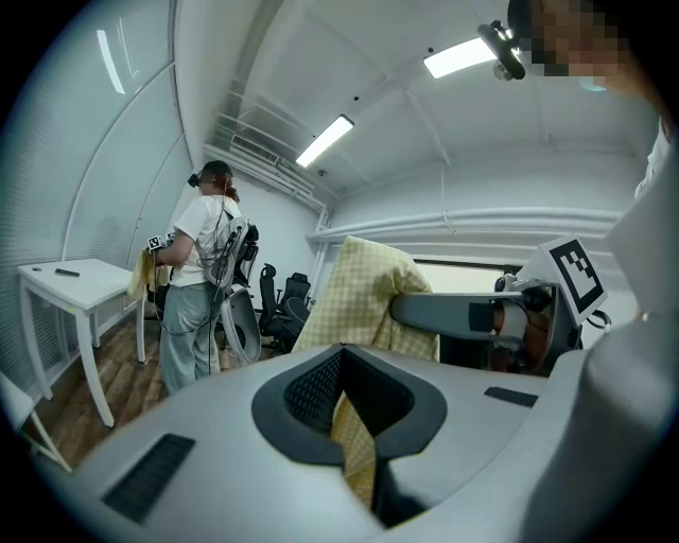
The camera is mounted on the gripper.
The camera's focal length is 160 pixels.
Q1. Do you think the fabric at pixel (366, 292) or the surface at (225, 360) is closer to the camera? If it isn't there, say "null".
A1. the fabric at pixel (366, 292)

